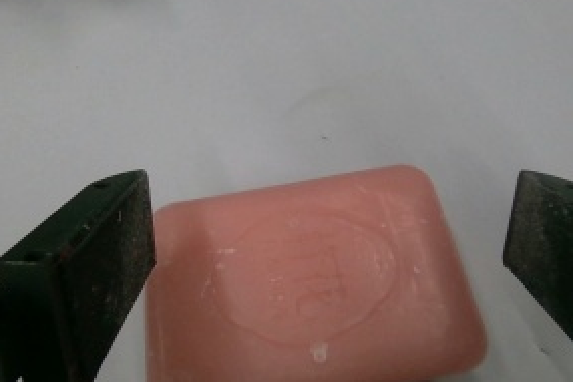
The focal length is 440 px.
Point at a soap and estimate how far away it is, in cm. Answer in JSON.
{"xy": [312, 308], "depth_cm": 10.1}
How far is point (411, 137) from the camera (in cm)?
15.4
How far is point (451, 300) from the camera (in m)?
0.102
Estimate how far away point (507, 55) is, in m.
0.171
